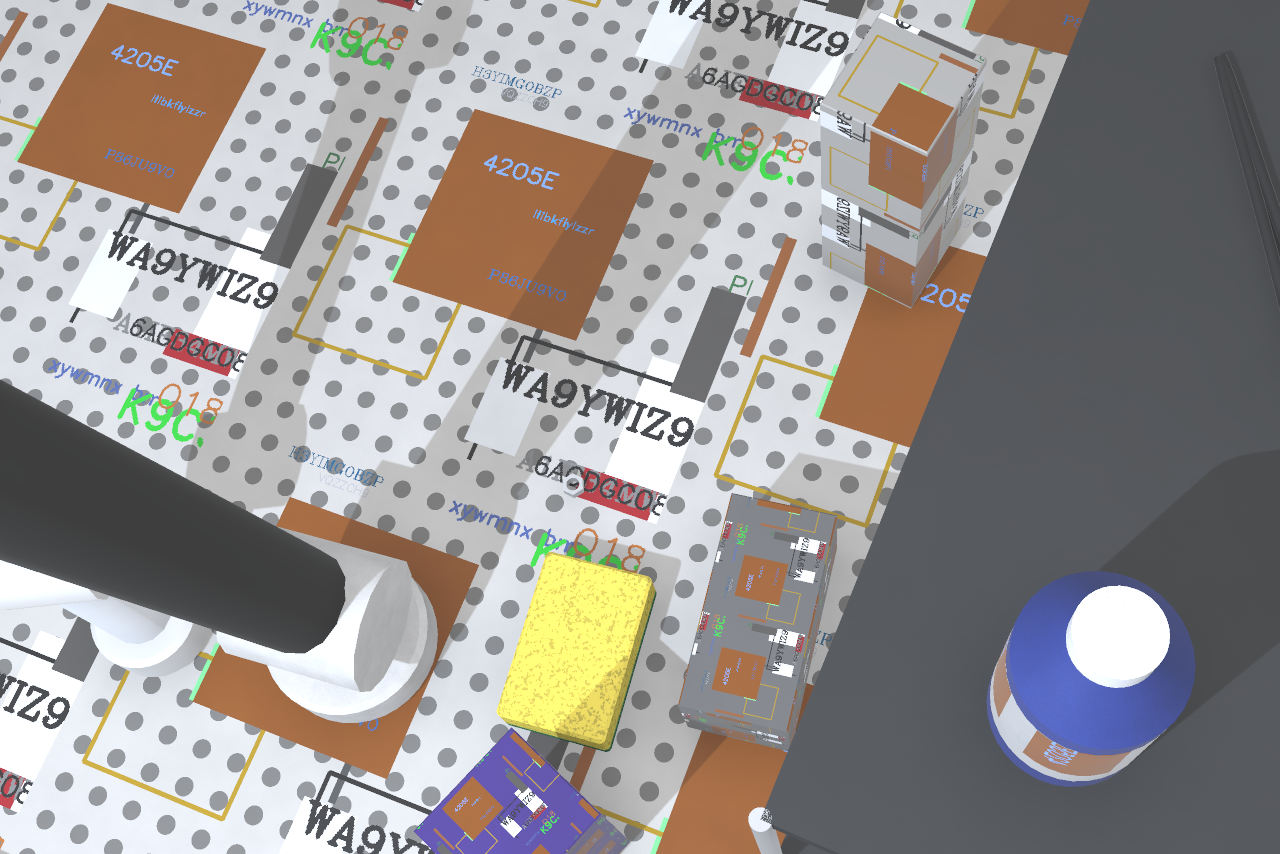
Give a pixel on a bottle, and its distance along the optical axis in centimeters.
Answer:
(1089, 678), 50.9 centimeters

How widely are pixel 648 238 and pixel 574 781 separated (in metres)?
0.368

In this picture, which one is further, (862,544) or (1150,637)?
(862,544)

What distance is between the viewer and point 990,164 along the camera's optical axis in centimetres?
108.3

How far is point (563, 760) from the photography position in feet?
3.193

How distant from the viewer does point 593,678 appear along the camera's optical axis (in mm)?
956

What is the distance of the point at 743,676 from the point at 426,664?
20.7 cm

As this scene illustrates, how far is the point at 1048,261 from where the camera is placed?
68.4cm

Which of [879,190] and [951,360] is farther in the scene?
[879,190]

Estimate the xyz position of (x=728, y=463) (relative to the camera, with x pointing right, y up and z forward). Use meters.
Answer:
(0.057, -0.023, 1.029)

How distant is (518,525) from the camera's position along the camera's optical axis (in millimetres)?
1030

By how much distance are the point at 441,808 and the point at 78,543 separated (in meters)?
0.298

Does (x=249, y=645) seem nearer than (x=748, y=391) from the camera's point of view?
Yes

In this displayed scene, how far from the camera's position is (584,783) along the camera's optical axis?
0.967 meters

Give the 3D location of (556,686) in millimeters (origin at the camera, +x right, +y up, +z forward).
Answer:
(-50, -155, 957)

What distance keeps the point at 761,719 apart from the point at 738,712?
13mm

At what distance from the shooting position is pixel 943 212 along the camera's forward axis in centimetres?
98.9

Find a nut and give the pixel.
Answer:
(569, 481)

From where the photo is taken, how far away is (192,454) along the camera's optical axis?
1.074 meters
